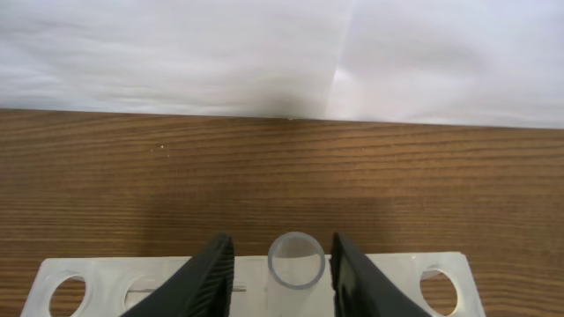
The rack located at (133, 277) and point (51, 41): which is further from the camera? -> point (51, 41)
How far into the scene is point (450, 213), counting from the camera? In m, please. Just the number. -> 0.229
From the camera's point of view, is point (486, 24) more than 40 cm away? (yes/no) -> no
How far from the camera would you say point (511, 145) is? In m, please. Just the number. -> 0.264
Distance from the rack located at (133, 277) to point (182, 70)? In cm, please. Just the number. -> 17.3
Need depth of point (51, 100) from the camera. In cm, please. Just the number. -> 27.4
